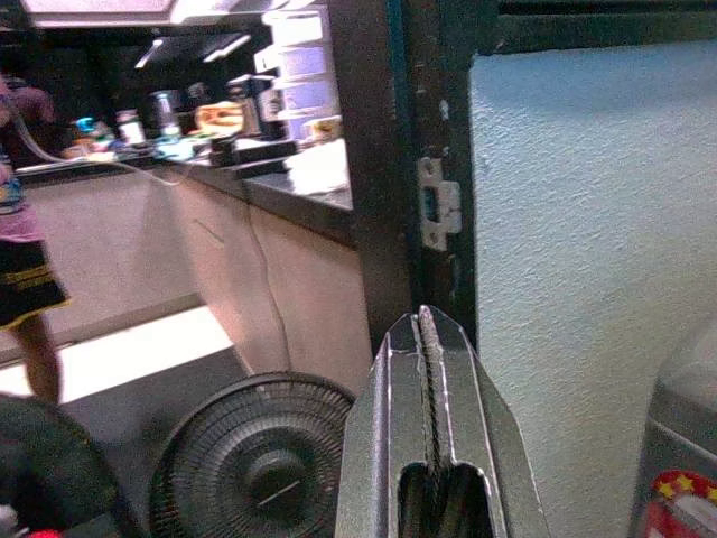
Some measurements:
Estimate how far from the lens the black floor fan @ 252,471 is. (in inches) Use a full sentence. From where the picture was taken, the black floor fan @ 252,471 is about 25.6 in away.
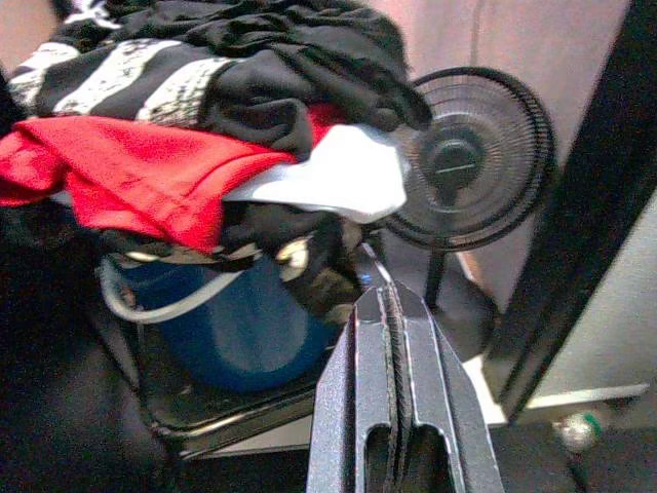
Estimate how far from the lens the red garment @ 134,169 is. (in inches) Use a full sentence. From where the picture was taken, the red garment @ 134,169 is about 10.7 in away.
